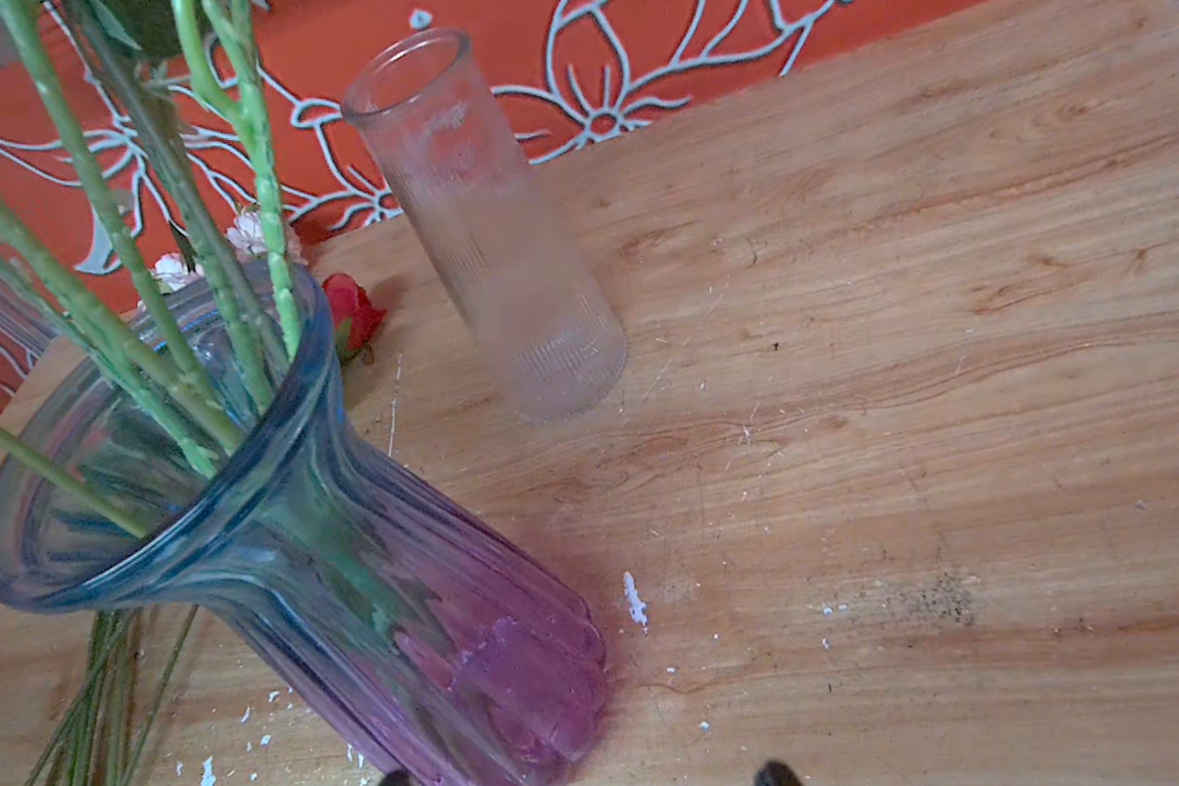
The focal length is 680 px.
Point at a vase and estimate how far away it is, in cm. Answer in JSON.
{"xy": [425, 636], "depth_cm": 22.2}
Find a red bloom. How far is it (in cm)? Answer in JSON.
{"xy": [358, 316], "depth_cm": 53.8}
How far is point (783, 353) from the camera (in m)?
0.393
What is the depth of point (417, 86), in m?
0.320
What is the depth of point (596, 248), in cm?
51.8
